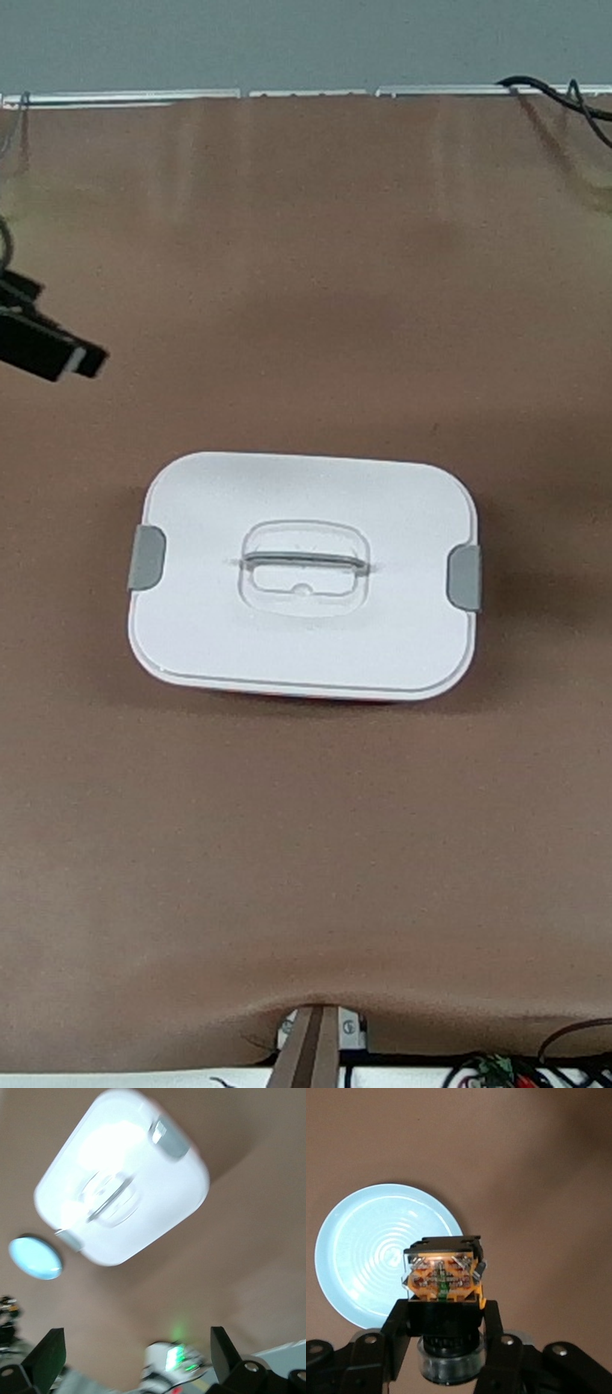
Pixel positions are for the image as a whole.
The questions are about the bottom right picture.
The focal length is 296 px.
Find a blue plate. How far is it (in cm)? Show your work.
Pixel: (370, 1249)
Edges: (328, 1300), (423, 1191)
Size in the image = √((423 - 328)² + (1300 - 1191)²) = 145 px
True size ≈ 17.8 cm
Distance from the camera = focal length × true size / size in the image = 296 × 17.8 / 145 = 36.3 cm
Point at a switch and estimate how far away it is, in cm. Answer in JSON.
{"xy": [443, 1278], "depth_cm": 13.2}
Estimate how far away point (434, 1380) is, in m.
0.132
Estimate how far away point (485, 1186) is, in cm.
37.4
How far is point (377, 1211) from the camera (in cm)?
36.5
